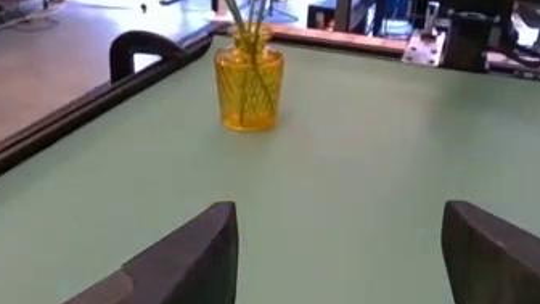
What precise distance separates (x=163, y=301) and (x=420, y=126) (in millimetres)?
522

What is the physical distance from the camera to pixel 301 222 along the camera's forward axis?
0.399 metres

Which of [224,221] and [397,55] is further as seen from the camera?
[397,55]

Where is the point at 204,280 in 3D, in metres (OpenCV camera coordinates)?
(-0.010, 0.020, 0.081)

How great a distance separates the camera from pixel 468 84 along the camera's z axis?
0.673 metres

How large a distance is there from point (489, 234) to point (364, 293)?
0.257 metres

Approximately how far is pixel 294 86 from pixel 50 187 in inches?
12.73

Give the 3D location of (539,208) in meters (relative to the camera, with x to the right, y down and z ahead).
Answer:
(0.223, 0.047, 0.422)

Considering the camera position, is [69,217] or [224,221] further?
[69,217]

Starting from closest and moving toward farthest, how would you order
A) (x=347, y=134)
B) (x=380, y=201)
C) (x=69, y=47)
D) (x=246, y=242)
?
(x=246, y=242) < (x=380, y=201) < (x=347, y=134) < (x=69, y=47)

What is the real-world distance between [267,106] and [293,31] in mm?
344

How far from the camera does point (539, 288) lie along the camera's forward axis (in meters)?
0.070

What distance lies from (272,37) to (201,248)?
75.5 centimetres

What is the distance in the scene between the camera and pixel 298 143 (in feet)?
1.691

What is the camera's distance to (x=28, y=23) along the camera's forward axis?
382.7cm

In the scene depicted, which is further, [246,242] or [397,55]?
[397,55]

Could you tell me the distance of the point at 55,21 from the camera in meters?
3.891

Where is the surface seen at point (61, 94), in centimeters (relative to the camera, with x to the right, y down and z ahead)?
(-108.4, -30.4, 275.6)

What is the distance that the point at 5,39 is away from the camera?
3.486 metres

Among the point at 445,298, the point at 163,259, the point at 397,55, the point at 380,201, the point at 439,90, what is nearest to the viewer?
the point at 163,259

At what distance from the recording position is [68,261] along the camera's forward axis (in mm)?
354

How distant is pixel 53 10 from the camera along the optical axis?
4.143 m

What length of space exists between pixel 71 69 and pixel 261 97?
2824 mm
